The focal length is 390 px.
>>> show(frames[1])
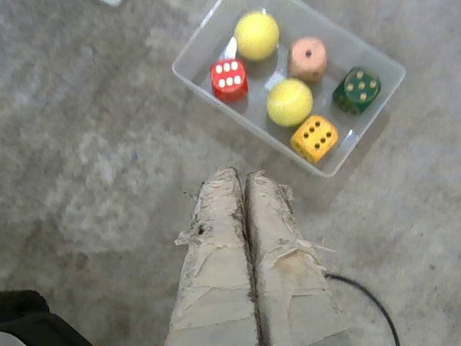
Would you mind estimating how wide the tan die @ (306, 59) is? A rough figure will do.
51 mm
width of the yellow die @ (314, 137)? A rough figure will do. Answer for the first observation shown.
58 mm
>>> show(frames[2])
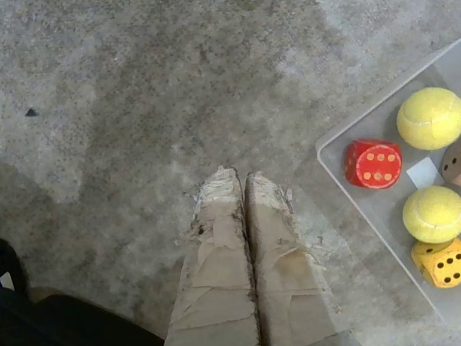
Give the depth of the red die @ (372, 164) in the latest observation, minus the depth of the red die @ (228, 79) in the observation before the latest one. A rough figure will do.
-127 mm
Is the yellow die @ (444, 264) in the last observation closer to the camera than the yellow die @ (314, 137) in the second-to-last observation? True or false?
True
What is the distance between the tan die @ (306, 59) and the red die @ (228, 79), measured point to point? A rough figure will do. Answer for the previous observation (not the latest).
110 mm
